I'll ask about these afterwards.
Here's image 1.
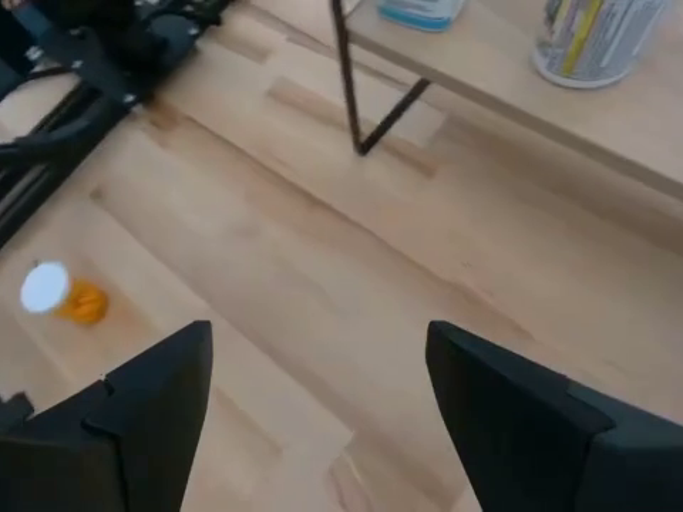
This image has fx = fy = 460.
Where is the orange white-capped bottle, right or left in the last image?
left
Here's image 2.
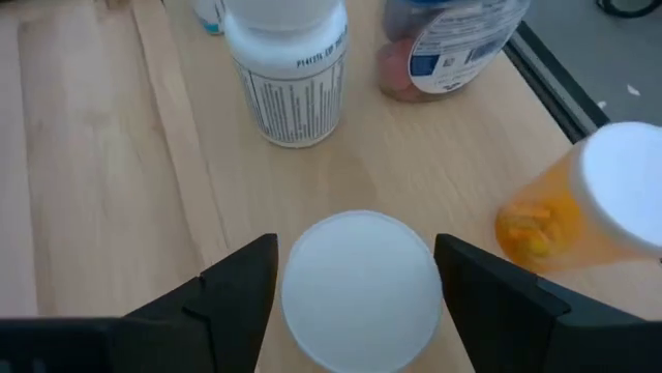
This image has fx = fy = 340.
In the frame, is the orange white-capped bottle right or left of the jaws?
right
